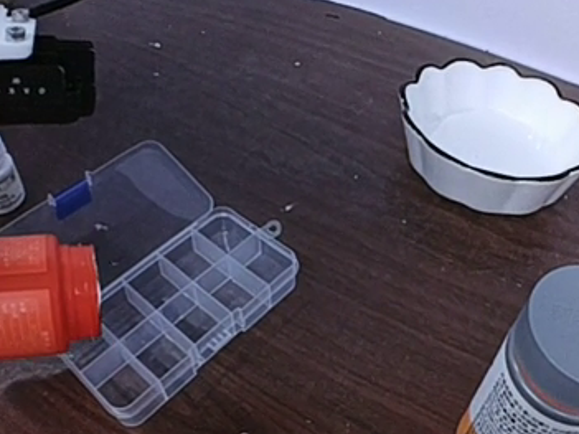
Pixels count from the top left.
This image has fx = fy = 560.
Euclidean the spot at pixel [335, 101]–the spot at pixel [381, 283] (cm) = 18.3
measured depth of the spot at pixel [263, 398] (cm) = 26.2
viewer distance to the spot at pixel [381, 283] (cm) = 31.1
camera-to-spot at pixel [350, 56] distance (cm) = 49.0
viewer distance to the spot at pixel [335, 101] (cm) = 43.9
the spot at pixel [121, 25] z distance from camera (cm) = 54.0
